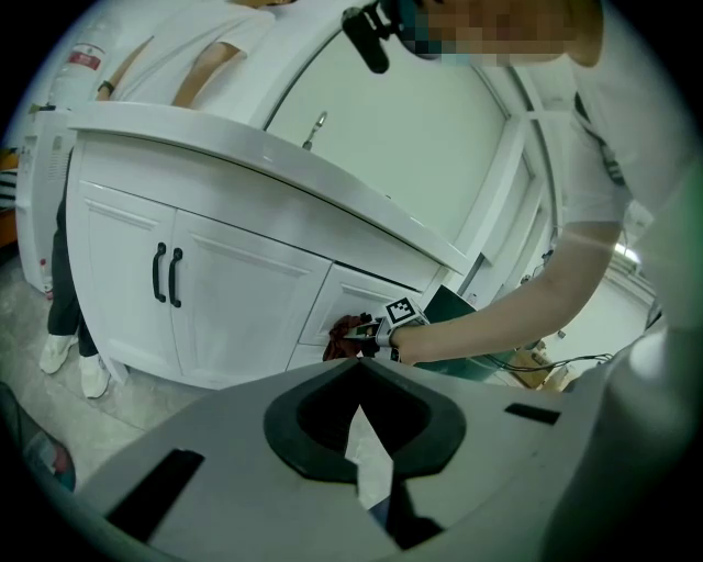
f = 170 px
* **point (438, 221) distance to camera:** 116.6cm
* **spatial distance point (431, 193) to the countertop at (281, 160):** 115.0cm
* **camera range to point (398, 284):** 41.9cm
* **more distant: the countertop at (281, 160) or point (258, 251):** point (258, 251)
